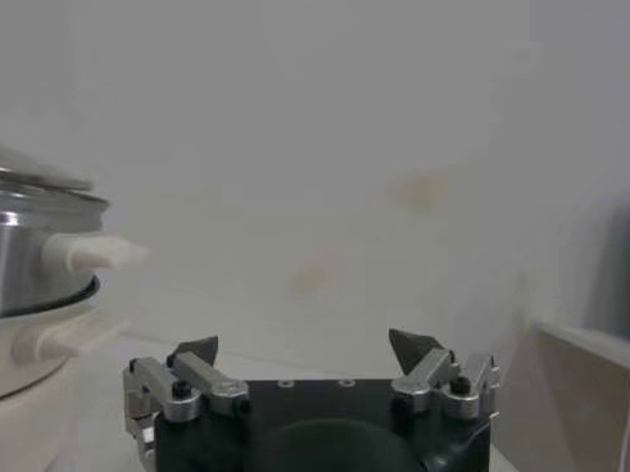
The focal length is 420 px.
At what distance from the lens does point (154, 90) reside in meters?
0.660

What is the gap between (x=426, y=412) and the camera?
15.4cm

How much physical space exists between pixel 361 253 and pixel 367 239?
2.5cm

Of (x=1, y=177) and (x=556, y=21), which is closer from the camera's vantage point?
(x=1, y=177)

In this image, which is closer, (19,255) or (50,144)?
(19,255)

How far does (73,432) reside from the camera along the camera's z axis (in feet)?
1.223

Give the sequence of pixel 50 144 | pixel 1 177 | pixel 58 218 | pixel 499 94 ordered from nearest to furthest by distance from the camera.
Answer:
pixel 1 177, pixel 58 218, pixel 50 144, pixel 499 94

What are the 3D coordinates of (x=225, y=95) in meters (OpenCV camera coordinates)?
(-0.144, -0.223, 0.668)

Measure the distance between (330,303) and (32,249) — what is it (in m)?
0.496

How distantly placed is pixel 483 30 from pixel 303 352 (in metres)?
0.602

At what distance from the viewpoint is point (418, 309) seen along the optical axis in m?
0.717

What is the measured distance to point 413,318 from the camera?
0.717 metres

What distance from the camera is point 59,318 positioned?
27.9 centimetres

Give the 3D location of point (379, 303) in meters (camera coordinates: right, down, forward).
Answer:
(0.105, 0.112, 0.707)

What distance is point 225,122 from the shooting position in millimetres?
673

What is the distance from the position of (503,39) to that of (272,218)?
18.90 inches

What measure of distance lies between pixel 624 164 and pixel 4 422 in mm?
918

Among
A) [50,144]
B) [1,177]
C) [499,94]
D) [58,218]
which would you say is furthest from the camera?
[499,94]

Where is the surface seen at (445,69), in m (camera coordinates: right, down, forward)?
(0.212, -0.270, 0.705)

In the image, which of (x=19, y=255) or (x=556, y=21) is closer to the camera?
(x=19, y=255)

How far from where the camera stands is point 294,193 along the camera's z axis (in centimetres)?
68.1

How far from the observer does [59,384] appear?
12.01 inches

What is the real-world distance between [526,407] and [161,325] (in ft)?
2.113
